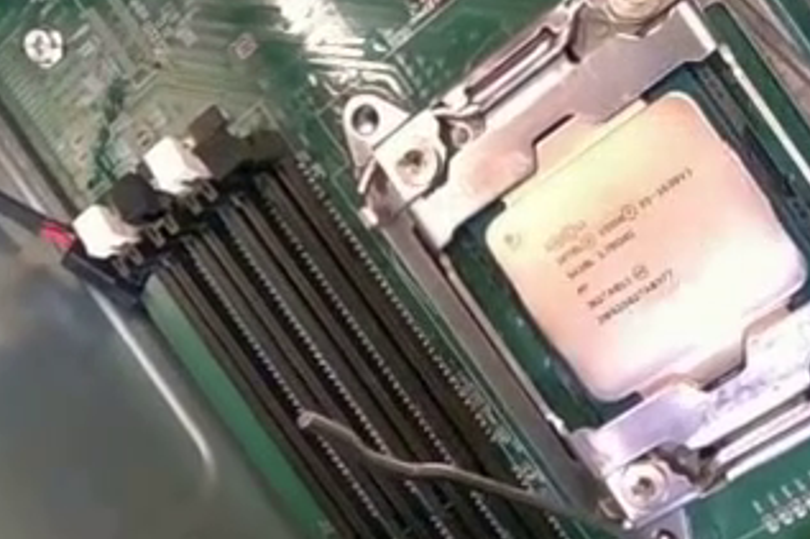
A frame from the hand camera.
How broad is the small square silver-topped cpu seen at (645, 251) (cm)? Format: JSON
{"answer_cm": 4.2}
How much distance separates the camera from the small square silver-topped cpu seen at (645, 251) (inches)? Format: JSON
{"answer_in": 6.5}
